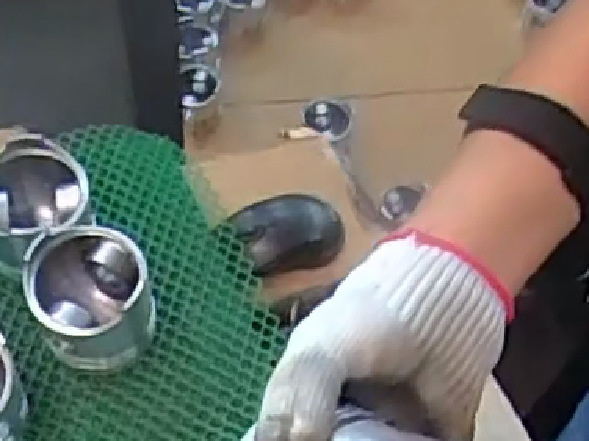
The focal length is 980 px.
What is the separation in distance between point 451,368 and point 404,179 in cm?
108.5

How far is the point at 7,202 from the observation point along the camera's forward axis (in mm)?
643

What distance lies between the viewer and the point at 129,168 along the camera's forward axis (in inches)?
29.10

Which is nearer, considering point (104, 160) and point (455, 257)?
point (455, 257)

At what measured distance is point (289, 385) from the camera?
0.319 meters

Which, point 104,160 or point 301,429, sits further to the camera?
point 104,160

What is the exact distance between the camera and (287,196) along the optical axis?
0.799m

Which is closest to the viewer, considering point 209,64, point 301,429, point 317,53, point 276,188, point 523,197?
point 301,429

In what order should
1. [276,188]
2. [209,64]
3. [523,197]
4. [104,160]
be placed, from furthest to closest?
[209,64], [276,188], [104,160], [523,197]

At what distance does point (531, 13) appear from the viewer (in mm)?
1650

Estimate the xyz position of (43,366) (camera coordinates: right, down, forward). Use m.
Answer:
(-0.169, 0.099, 0.645)

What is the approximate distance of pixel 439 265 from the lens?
0.390 meters

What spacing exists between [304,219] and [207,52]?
773 millimetres

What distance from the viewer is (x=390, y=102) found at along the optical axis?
155.2 cm

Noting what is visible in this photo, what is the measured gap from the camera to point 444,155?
1.514 meters

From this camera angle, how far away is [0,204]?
0.638m

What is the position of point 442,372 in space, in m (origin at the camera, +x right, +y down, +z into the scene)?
(0.056, 0.058, 0.377)

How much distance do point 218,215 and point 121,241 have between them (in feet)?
0.435

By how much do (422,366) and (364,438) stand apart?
6.1 cm

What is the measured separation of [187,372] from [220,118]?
91.1cm

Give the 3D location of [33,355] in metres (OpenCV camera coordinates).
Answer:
(-0.177, 0.092, 0.649)

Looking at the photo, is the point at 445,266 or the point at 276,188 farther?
the point at 276,188

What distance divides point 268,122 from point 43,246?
100.2 centimetres
